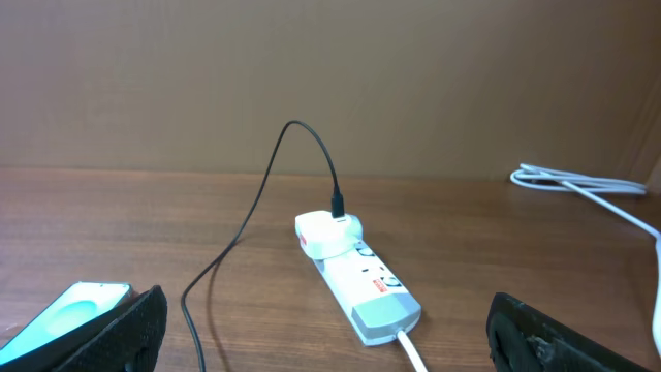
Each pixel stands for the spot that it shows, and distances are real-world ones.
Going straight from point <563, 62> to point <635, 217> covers 269 mm.
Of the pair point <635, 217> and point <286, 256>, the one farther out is point <635, 217>.
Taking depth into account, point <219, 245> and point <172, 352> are 163 mm apart.
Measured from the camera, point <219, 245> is 442 mm away.
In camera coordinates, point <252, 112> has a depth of 612 mm.
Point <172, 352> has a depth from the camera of 294 mm.
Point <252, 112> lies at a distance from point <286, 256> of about 305 mm.
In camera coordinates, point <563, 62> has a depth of 547 mm.
